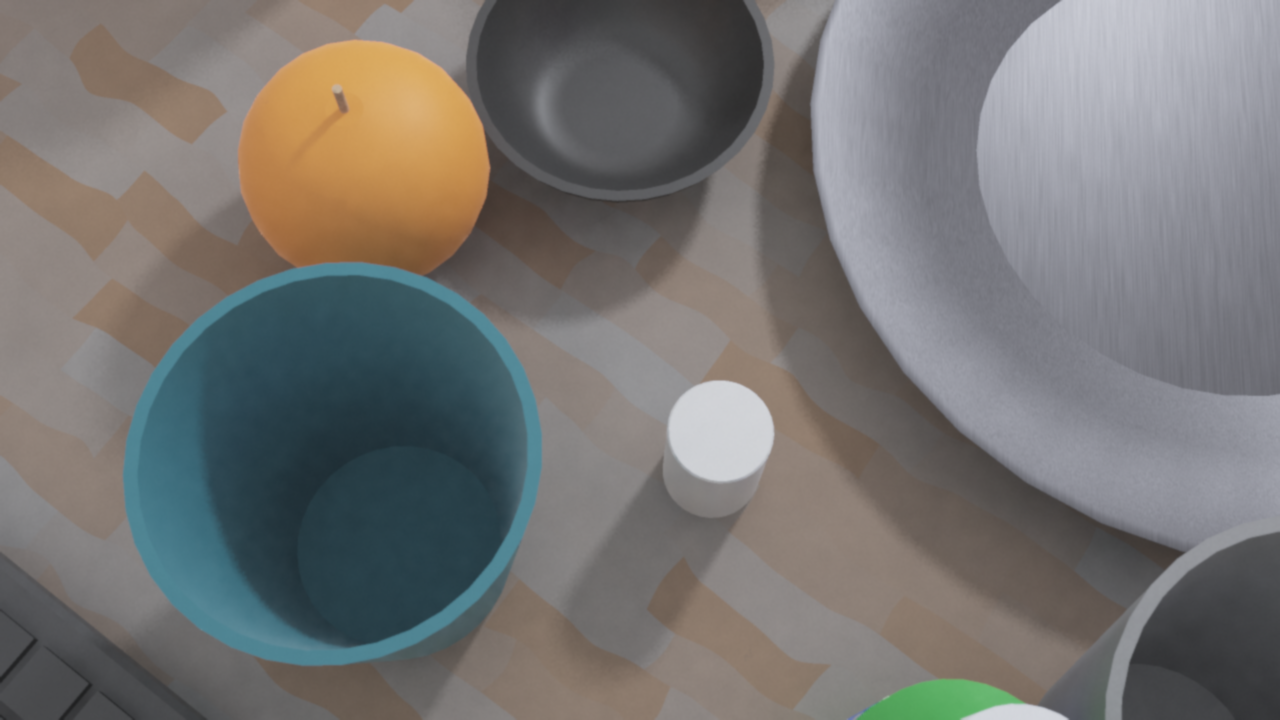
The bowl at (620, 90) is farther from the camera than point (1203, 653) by 72 mm.
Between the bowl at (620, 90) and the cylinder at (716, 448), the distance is 130 mm.
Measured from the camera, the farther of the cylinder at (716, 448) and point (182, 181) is point (182, 181).
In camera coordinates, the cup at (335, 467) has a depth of 381 mm.
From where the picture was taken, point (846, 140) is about 401 mm away.
